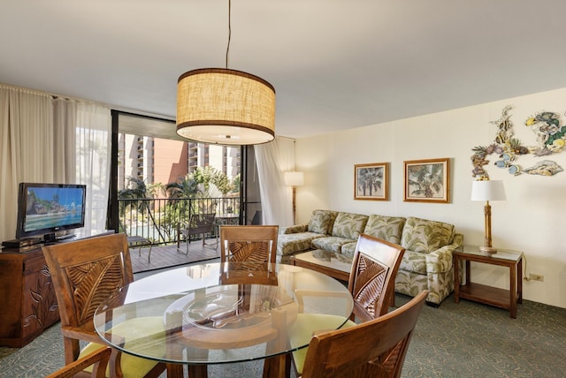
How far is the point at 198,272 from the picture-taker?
7.10 ft

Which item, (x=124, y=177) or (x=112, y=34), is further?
(x=124, y=177)

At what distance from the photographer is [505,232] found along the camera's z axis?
10.7 ft

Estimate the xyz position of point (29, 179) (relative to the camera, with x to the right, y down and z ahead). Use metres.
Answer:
(-2.75, -0.10, 2.96)

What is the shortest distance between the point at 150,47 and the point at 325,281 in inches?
86.0

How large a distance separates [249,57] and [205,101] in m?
1.26

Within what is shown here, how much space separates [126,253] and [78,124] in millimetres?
2360

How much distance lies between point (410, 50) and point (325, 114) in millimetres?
1798

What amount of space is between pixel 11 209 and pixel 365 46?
3825 mm

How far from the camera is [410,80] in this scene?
2.70 meters

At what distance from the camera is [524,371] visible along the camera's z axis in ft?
6.27

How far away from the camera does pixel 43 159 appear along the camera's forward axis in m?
3.06

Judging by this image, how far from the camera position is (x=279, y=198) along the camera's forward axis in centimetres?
544

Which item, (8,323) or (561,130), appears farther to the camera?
(561,130)

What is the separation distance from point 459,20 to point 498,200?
6.62 ft

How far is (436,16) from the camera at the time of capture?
1.71 metres

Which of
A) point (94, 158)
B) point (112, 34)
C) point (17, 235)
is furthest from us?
point (94, 158)

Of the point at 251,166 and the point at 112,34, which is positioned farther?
the point at 251,166

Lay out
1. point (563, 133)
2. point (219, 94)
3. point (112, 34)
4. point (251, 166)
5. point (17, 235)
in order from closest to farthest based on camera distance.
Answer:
point (219, 94), point (112, 34), point (17, 235), point (563, 133), point (251, 166)

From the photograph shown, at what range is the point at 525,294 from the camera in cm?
315

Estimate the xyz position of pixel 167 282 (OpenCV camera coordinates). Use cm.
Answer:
(-82, 67, 195)

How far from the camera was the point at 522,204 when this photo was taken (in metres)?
3.15

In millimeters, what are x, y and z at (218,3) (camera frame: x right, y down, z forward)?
(-375, -1084, 1600)
